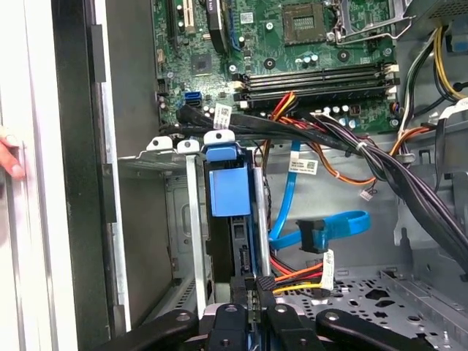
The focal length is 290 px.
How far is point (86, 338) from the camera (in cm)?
14.9
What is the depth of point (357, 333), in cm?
9.9
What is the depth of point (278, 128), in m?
0.23
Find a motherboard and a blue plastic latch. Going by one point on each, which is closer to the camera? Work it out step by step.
Motherboard: pixel (238, 54), depth ≈ 30.3 cm
Blue plastic latch: pixel (229, 193), depth ≈ 16.1 cm
Depths: 16.1 < 30.3
Closer: blue plastic latch
